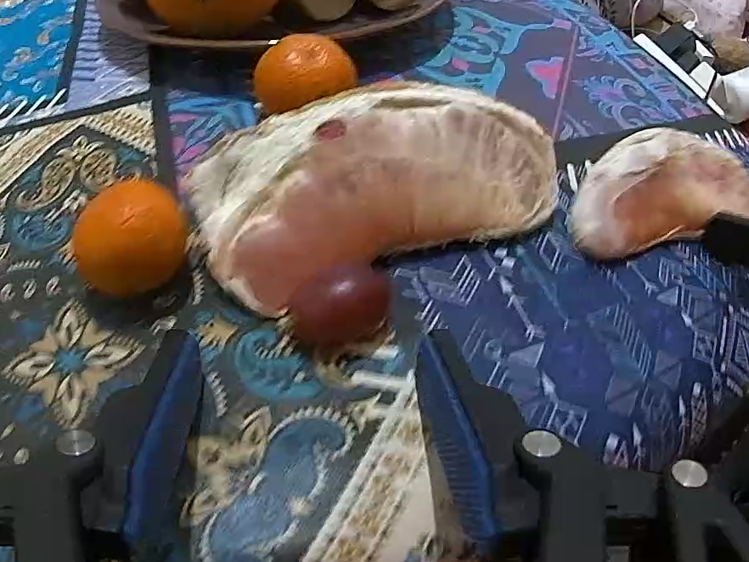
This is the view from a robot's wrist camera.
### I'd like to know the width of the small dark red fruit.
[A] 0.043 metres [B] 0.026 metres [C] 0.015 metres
[B] 0.026 metres

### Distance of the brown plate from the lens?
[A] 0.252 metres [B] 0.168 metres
[A] 0.252 metres

